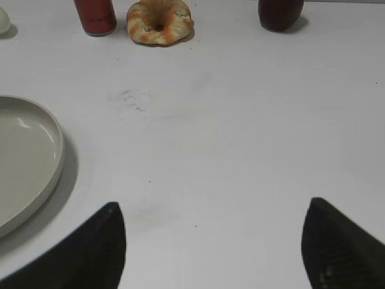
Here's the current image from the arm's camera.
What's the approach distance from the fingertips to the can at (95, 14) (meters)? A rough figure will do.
Around 0.41m.
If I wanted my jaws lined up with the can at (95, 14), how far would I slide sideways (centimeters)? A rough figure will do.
Left by 15cm.
